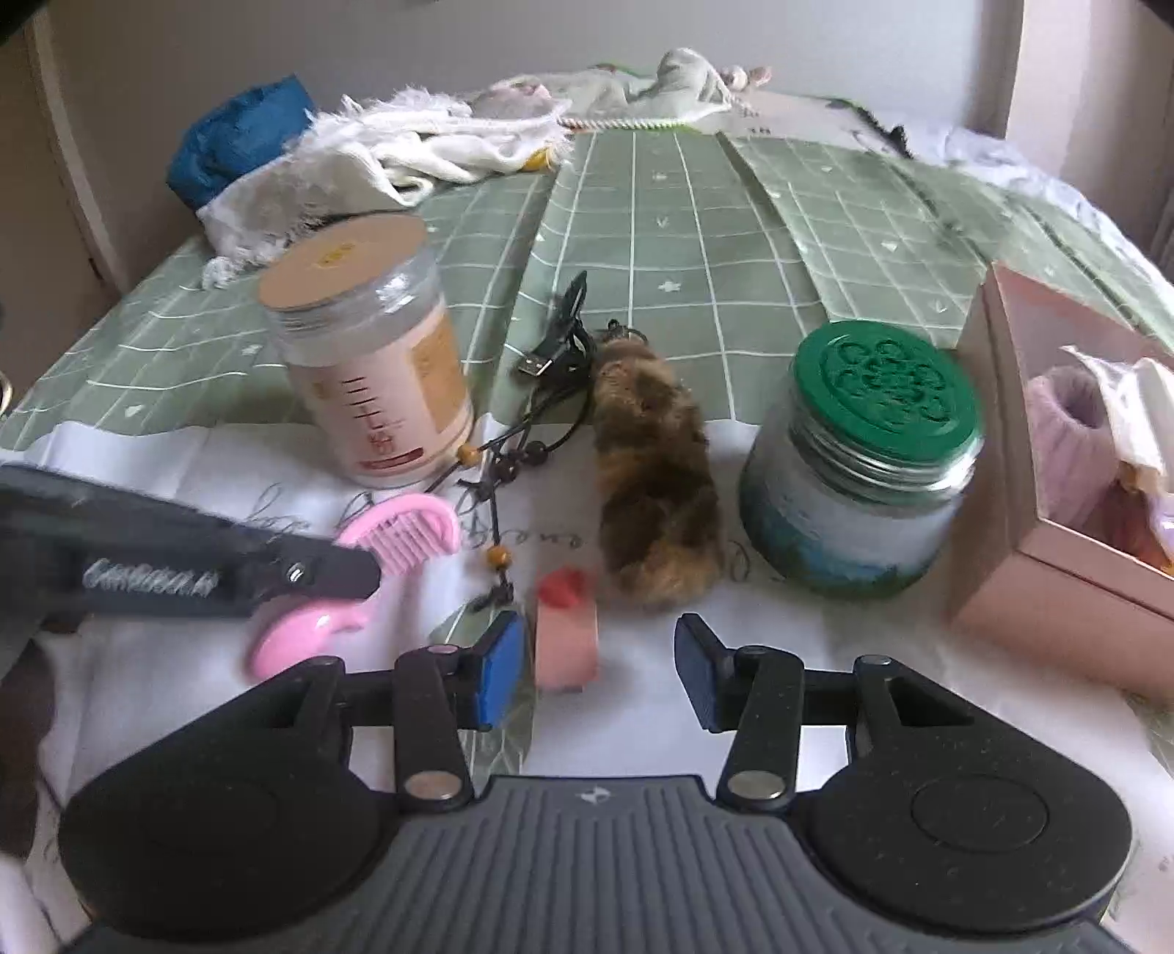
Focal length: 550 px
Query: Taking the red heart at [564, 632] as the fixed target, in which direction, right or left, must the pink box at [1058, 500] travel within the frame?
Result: Left
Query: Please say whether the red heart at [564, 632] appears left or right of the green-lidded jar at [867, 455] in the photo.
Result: Left
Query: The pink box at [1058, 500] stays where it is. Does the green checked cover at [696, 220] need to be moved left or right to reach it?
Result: Right
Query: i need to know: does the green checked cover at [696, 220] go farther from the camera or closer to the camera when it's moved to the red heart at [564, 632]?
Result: Closer
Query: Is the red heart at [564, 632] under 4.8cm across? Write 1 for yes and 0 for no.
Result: 1
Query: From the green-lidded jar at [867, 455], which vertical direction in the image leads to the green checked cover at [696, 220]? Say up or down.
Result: Up
